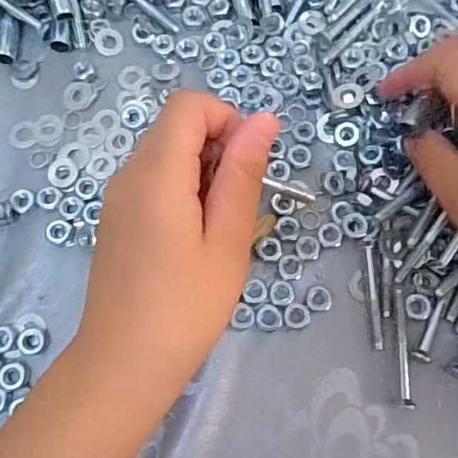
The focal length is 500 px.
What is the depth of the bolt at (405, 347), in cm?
24.8
